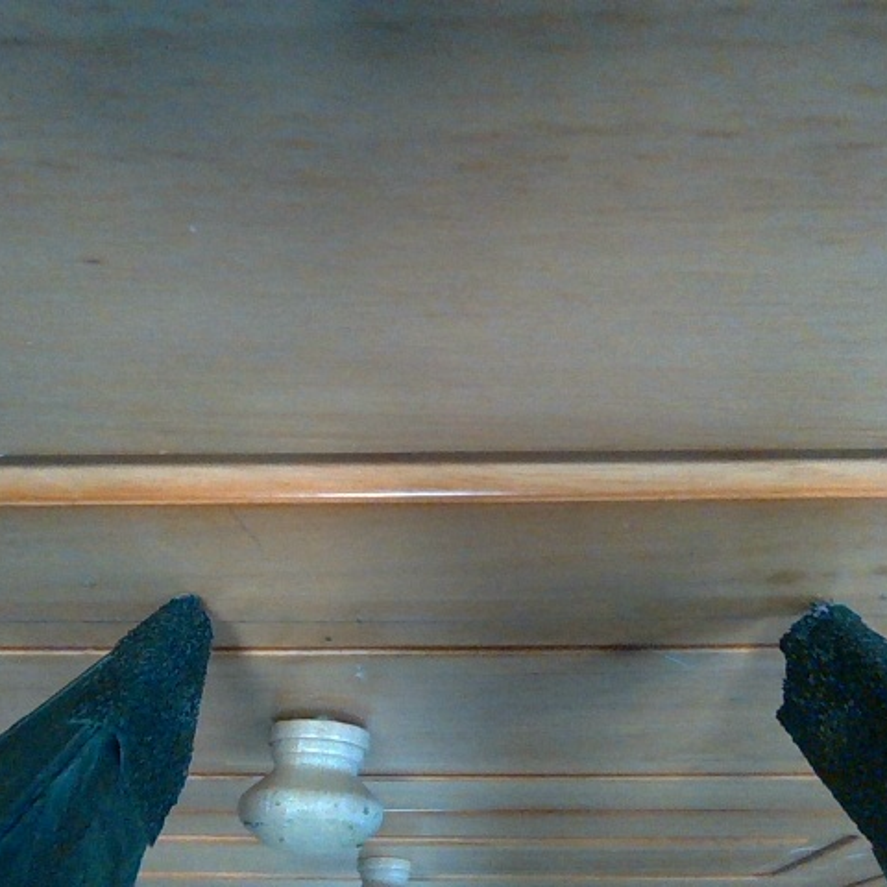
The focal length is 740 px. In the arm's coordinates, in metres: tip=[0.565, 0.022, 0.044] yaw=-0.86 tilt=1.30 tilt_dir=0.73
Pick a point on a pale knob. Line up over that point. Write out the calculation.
Pale knob: pixel (315, 784)
Going straight down, the gripper lands at: (482, 618)
Offset right in the picture ≈ -0.029 m
Offset up in the picture ≈ -0.006 m
Picture right, in the arm's axes = (cos(yaw), sin(yaw)) = (cos(-0.86), sin(-0.86)) = (0.652, -0.758)
Picture up, in the arm's axes = (-sin(yaw), cos(yaw)) = (0.758, 0.652)
Move = offset right × picture right + offset up × picture up = -0.029 × (0.652, -0.758) + (-0.006) × (0.758, 0.652) = (-0.023, 0.018) m
Goal = tip + move = (0.565, 0.022) + (-0.023, 0.018) = (0.542, 0.040) m
Length of the move = √((-0.023)² + 0.018²) = 0.029 m
Lined up before the move (within 0.02 m)? 0.029 ≥ 0.02, so no
